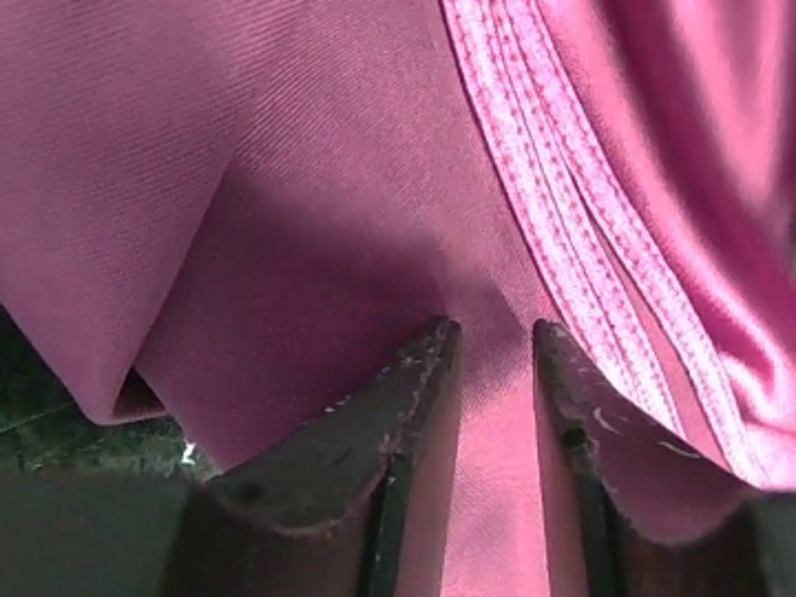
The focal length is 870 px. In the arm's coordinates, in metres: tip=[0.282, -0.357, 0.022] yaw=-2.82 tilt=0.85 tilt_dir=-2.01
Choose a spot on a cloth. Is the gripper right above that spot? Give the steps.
Cloth: at (286, 25)
Going straight down, the gripper lands at: (474, 329)
Error right in the image ~ -0.033 m
Error up in the image ~ 0.054 m
Image right, in the arm's axes = (cos(yaw), sin(yaw)) = (cos(-2.82), sin(-2.82)) = (-0.949, -0.316)
Image up, in the arm's axes = (-sin(yaw), cos(yaw)) = (0.316, -0.949)
Move = error right * image right + error up * image up = -0.033 * (-0.949, -0.316) + 0.054 * (0.316, -0.949) = (0.048, -0.041) m
Target = tip + move = (0.282, -0.357) + (0.048, -0.041) = (0.330, -0.398) m
Length of the move = sqrt(0.048**2 + (-0.041)**2) = 0.063 m
Lined up (within 0.02 m)? 0.063 >= 0.02, so no
